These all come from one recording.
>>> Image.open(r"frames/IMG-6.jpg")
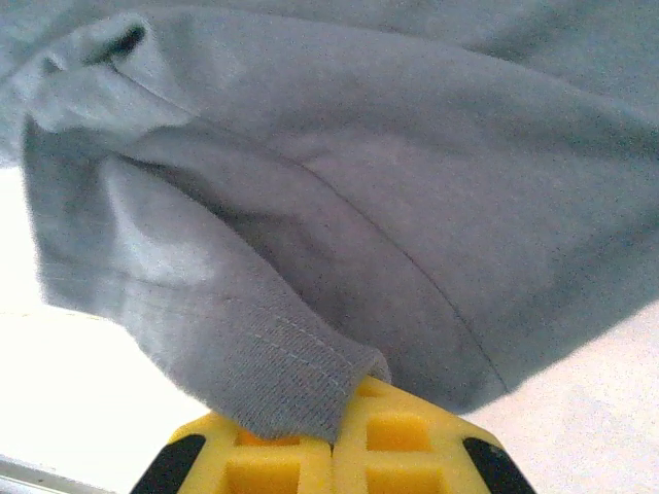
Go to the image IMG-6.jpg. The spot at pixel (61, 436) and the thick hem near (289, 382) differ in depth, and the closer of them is the thick hem near (289, 382).
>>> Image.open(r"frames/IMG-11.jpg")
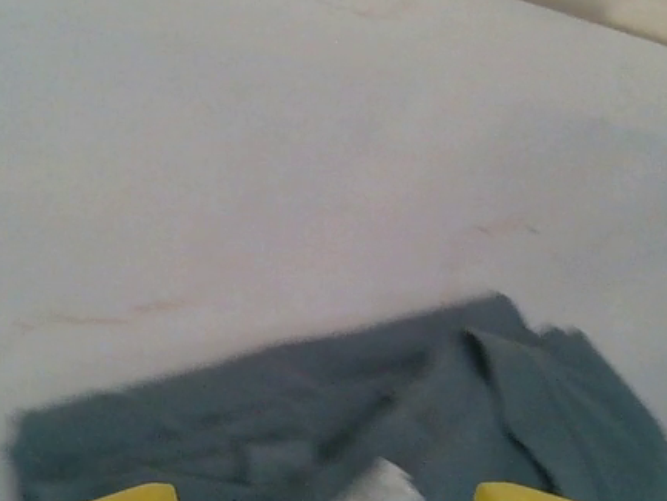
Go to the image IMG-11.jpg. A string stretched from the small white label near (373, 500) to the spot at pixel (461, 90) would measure 300 mm.
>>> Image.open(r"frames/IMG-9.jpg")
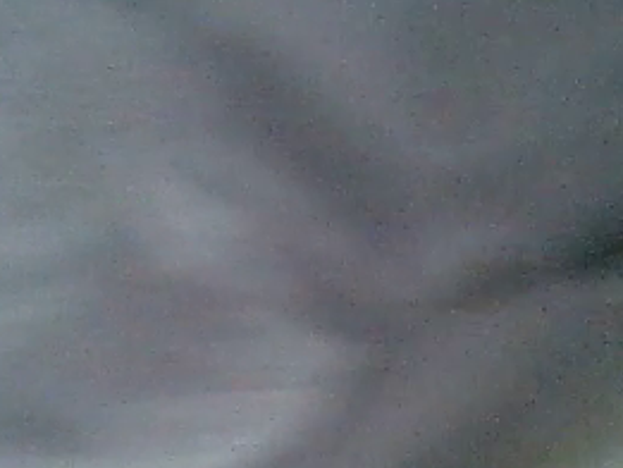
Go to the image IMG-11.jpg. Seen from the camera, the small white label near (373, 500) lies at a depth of 209 mm.
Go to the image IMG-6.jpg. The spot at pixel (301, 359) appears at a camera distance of 77 mm.
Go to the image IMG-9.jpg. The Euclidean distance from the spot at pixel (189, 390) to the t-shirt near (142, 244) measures 25 mm.
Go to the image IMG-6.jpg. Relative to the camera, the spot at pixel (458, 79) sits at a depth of 155 mm.
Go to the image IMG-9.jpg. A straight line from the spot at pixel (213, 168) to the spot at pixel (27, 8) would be 40 mm long.
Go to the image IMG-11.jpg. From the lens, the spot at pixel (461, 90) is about 423 mm away.
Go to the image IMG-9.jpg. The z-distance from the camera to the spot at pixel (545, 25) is 114 mm.
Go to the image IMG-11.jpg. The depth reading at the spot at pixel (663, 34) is 598 mm.
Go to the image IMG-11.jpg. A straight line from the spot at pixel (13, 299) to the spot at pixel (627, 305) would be 359 mm long.
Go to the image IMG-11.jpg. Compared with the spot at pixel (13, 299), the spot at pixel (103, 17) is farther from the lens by 83 mm.
